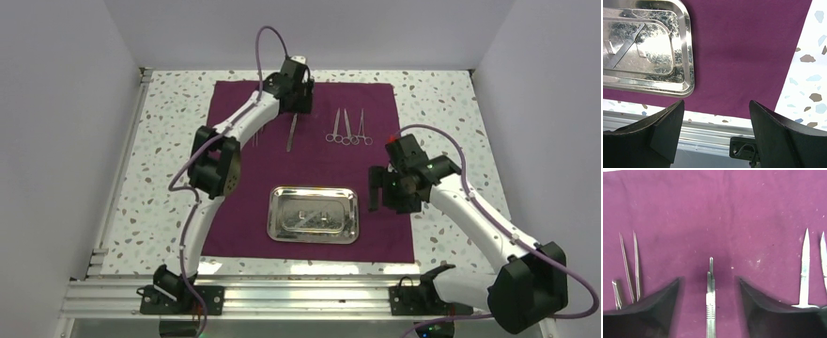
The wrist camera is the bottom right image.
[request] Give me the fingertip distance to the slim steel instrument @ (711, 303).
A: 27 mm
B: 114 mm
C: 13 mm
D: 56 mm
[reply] D: 56 mm
